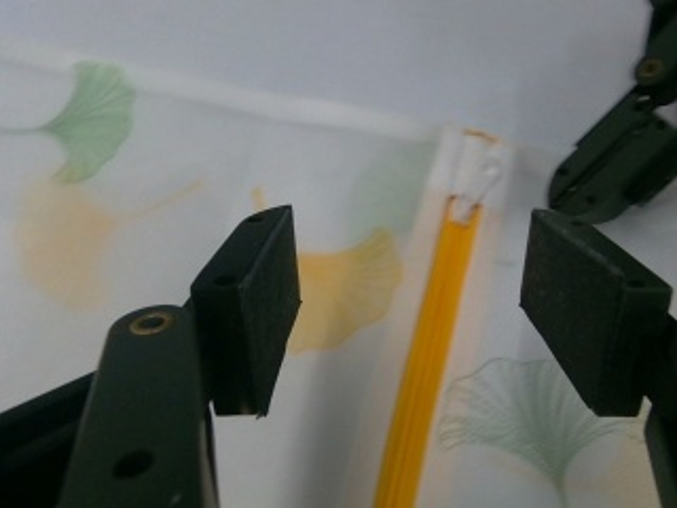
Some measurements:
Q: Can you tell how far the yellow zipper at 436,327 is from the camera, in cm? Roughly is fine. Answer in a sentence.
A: The distance between the lens and the yellow zipper at 436,327 is 14 centimetres.
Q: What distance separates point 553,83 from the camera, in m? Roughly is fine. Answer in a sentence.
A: Along the camera's viewing axis, point 553,83 is 0.18 metres out.
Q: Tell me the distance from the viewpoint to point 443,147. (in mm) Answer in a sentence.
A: The distance from the camera to point 443,147 is 166 millimetres.
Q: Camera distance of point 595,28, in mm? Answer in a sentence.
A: Point 595,28 appears at a camera distance of 191 millimetres.
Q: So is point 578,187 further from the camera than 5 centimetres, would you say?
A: Yes.
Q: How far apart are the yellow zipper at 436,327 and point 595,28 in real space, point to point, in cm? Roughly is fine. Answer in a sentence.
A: A string stretched from the yellow zipper at 436,327 to point 595,28 would measure 16 centimetres.
